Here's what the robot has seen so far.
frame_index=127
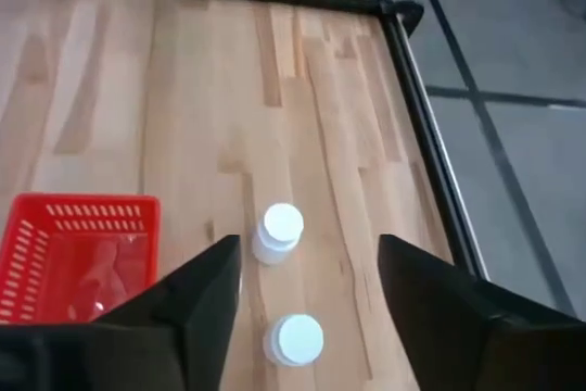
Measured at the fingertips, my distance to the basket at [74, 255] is 30 centimetres.
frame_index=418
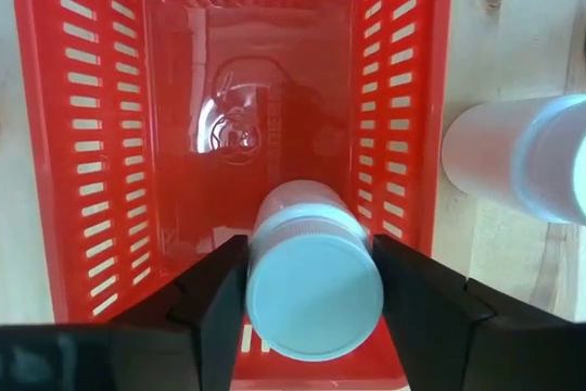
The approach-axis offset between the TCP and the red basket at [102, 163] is 2 centimetres.
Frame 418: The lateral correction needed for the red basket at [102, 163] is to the left.
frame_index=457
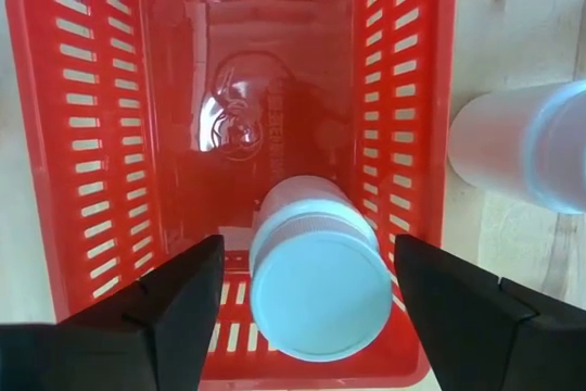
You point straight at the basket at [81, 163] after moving 7 centimetres to the left and 3 centimetres up.
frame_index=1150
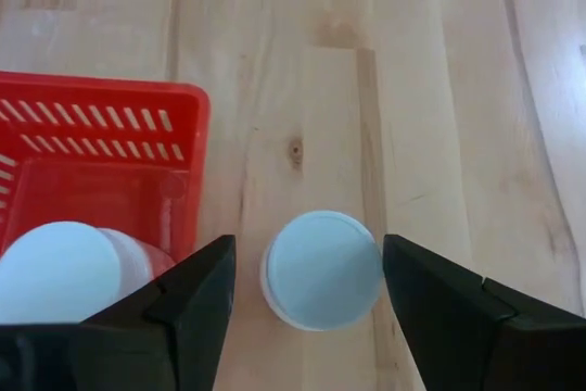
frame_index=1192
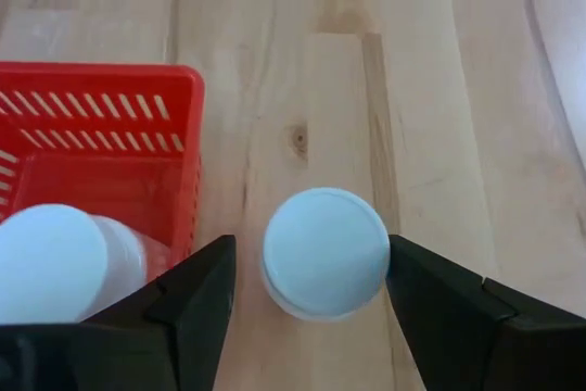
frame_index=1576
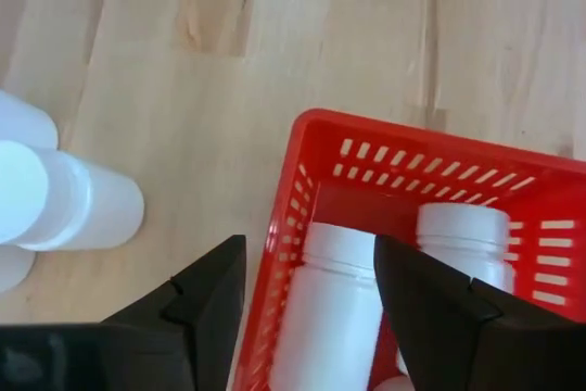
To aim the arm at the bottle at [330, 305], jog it 1 centimetre to the right and 3 centimetres down.
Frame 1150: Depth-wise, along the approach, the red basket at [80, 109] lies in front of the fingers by 5 centimetres.
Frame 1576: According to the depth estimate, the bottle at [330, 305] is 13 centimetres from the camera.
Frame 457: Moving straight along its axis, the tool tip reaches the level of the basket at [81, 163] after 1 centimetre.
